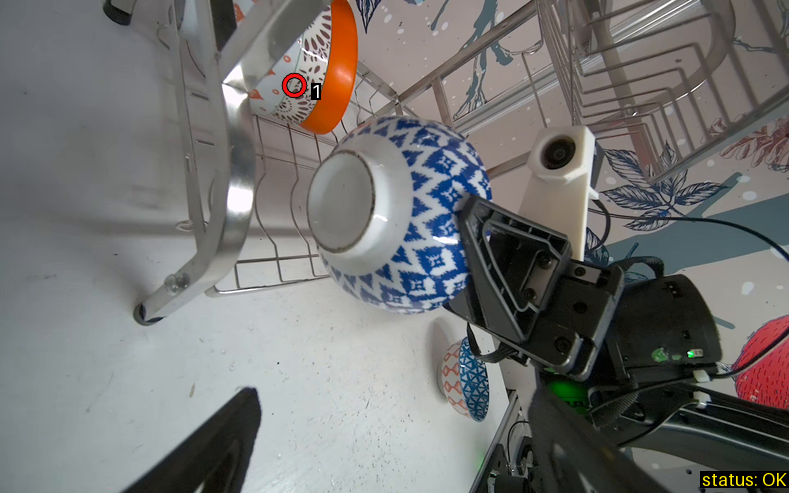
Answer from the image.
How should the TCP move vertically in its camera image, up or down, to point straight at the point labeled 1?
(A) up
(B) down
(A) up
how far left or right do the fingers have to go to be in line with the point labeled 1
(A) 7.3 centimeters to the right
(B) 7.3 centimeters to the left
(B) 7.3 centimeters to the left
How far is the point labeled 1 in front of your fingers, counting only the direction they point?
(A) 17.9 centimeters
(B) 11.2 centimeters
(A) 17.9 centimeters
